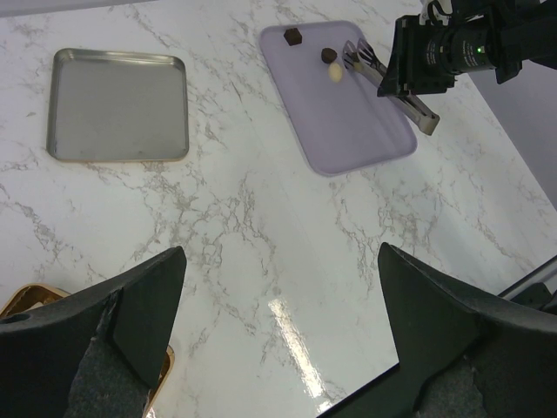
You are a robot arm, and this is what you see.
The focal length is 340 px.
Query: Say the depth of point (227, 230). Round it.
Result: 19 inches
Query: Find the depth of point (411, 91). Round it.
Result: 18 inches
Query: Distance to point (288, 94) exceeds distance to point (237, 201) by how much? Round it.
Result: 3 inches
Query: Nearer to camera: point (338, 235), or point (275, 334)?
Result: Point (275, 334)
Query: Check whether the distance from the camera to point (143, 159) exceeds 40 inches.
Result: No
